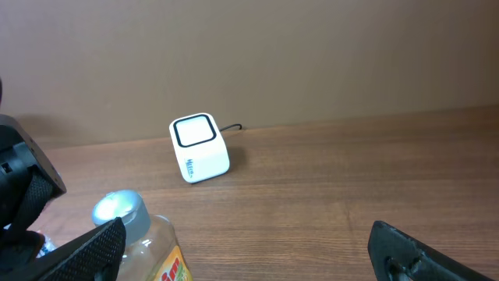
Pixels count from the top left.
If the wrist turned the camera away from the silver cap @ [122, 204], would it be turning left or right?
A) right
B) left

A)

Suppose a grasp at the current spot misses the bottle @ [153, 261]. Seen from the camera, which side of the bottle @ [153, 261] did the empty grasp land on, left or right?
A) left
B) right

B)

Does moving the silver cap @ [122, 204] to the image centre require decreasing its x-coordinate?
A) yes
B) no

B)

